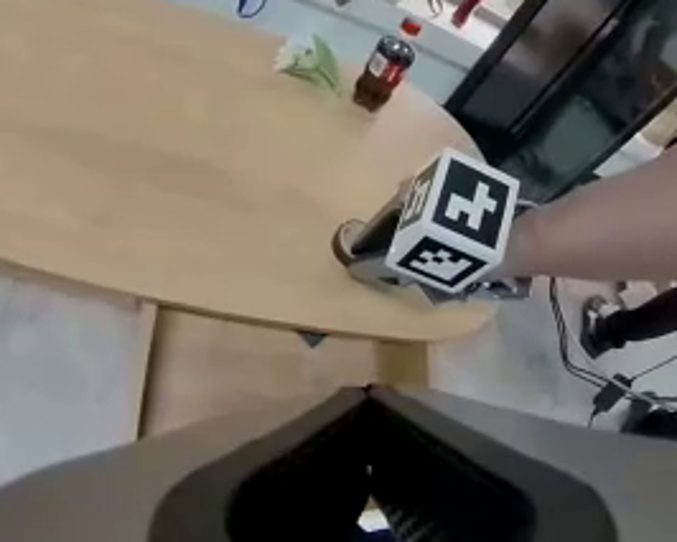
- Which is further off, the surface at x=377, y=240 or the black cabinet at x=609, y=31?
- The black cabinet at x=609, y=31
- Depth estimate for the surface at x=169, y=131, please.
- 42.5 cm
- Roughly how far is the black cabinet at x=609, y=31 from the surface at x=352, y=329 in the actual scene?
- 92.8 cm
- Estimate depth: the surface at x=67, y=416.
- 63.3 cm
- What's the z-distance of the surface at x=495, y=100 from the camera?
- 98.2 cm
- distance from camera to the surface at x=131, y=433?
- 34.6 cm
